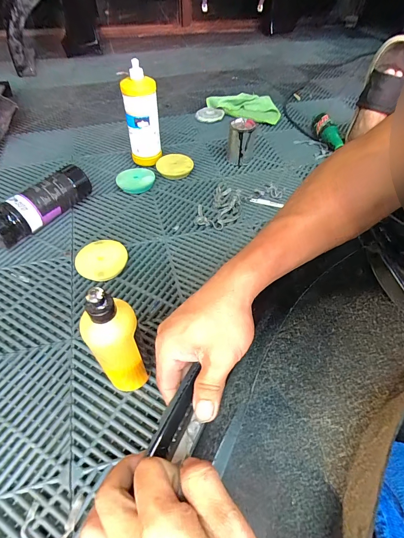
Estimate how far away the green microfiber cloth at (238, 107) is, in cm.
103.7
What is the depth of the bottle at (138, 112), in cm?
77.1
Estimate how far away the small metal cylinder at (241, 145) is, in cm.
83.4
